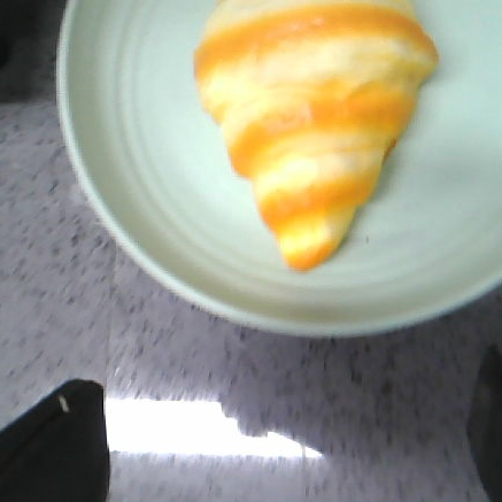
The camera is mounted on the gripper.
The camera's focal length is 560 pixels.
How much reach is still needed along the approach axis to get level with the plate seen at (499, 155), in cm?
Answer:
Something like 11.2 cm.
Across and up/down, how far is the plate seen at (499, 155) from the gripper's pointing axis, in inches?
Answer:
Move 3.1 in to the right and 1.3 in up.
